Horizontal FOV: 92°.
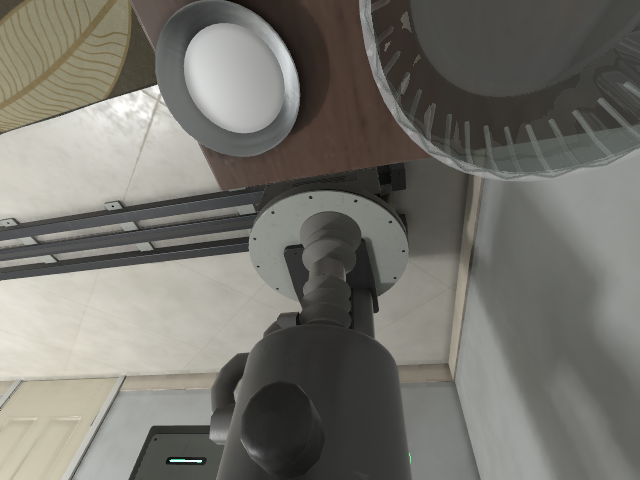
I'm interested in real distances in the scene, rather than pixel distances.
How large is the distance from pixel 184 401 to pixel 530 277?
190.0 centimetres

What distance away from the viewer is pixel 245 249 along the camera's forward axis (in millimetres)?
1133

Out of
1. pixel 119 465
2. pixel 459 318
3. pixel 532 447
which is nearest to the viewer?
pixel 532 447

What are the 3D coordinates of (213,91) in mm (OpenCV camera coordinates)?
(-83, -116, 241)

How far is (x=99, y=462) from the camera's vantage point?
64.68 inches

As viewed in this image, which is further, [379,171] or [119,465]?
[119,465]

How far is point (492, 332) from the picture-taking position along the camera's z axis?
2.985 ft

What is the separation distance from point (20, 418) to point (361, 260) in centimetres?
253.5

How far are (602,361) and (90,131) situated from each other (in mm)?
1283

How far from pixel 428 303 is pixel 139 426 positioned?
5.680ft

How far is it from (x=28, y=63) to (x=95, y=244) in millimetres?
621

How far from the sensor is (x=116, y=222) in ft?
3.571

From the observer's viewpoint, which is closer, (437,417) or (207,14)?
(207,14)

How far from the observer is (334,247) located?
0.357ft

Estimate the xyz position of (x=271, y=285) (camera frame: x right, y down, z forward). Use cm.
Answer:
(-14.7, 13.7, 93.3)

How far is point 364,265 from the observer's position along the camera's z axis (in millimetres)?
828

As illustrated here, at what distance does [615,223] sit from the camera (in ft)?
1.285

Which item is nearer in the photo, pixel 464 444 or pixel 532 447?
pixel 532 447

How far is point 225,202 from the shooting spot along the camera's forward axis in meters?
1.001

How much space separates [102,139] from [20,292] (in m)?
1.099

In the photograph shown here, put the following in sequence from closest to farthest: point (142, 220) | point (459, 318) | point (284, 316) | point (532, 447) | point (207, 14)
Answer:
point (284, 316) < point (207, 14) < point (532, 447) < point (142, 220) < point (459, 318)

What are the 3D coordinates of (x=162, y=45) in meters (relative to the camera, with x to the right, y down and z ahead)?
(-0.107, -0.132, 0.209)

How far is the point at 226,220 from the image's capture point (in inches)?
42.01
